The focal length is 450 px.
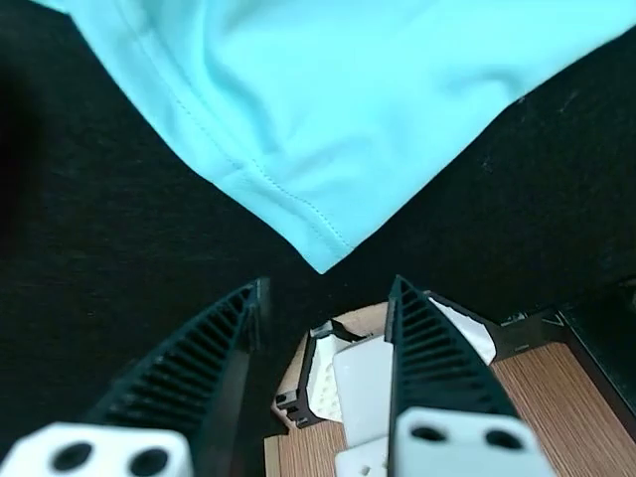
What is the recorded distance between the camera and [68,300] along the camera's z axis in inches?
8.47

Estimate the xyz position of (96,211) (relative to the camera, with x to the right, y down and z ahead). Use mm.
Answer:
(-88, -9, 190)

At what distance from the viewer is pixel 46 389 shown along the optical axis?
0.808 ft

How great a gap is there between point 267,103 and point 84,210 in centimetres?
8.9

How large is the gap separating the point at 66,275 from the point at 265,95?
0.408ft

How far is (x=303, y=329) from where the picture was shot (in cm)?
24.5

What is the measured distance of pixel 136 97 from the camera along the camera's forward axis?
0.545ft

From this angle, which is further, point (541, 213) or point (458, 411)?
point (541, 213)

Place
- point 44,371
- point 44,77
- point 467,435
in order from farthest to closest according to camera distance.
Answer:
point 44,371 → point 44,77 → point 467,435

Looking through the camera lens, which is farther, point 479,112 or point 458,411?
point 479,112

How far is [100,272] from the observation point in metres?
0.208

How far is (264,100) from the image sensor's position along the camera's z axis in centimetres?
16.9

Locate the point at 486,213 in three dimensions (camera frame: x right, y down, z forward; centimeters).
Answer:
(8.5, -0.9, 21.5)

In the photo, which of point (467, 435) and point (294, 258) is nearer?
point (467, 435)

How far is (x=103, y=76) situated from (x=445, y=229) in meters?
0.160

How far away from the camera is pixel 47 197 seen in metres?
0.185

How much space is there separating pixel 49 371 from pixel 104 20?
7.16 inches

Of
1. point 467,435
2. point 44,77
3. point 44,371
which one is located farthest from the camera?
point 44,371

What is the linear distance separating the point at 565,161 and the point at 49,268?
236 millimetres

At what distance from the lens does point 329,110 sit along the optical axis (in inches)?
6.84

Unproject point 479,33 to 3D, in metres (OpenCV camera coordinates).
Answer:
(0.062, -0.071, 0.163)

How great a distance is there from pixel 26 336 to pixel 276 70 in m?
0.179

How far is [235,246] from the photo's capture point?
0.208 meters
